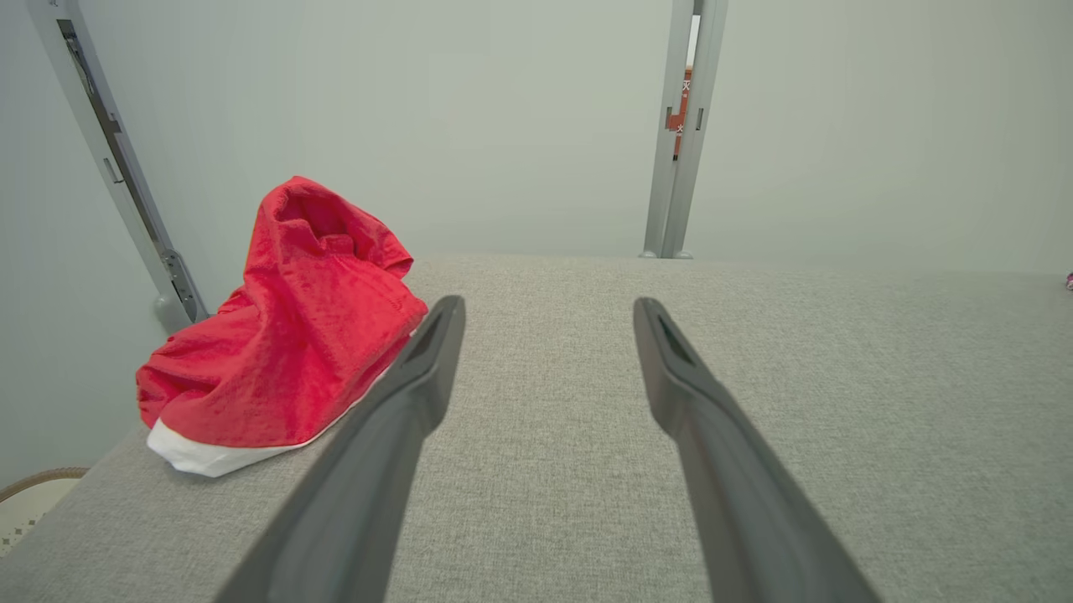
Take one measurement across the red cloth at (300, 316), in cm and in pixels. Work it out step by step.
Real size ≈ 18.5 cm
Opposite edges: (209, 443), (373, 217)
Size in the image = √((373 - 209)² + (443 - 217)²) = 279 px
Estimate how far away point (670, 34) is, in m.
0.625
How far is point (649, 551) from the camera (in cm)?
19.3
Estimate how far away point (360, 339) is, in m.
0.271
